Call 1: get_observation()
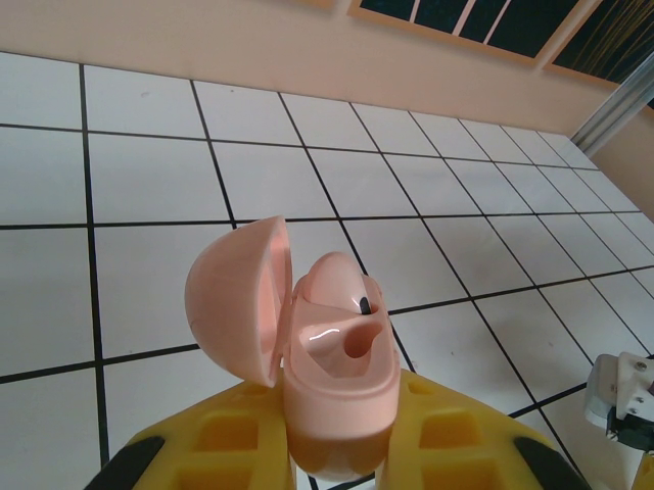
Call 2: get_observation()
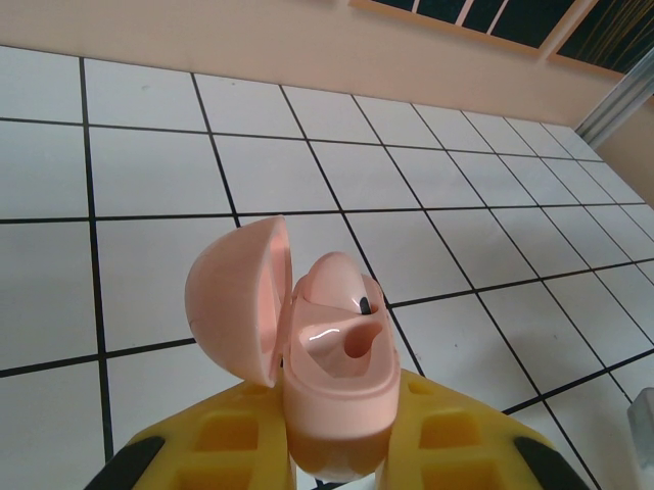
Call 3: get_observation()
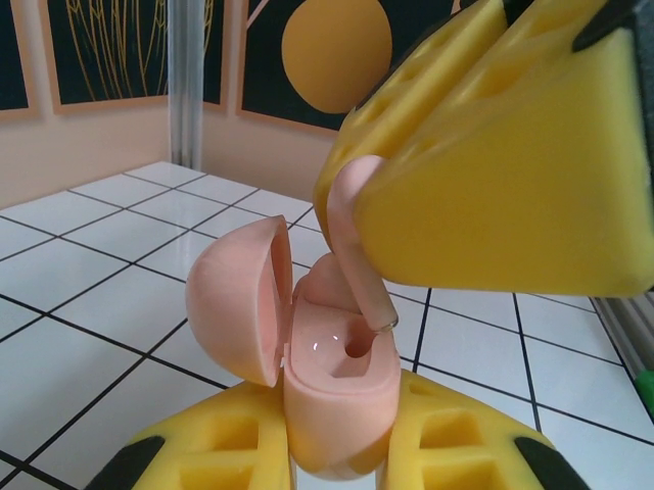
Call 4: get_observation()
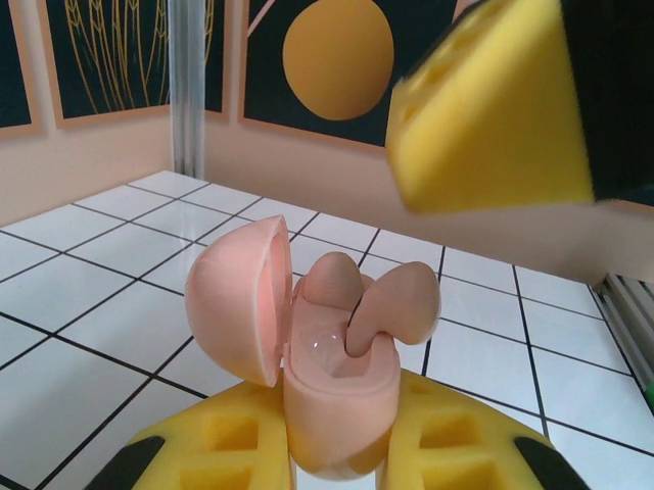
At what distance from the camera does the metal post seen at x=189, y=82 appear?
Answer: approx. 27.0 inches
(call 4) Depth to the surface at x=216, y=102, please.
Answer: approx. 27.8 inches
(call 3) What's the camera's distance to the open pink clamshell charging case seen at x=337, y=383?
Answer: approx. 2.5 inches
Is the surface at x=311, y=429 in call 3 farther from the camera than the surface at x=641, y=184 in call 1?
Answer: nope
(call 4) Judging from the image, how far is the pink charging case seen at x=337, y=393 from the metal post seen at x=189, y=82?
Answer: approx. 28.7 inches
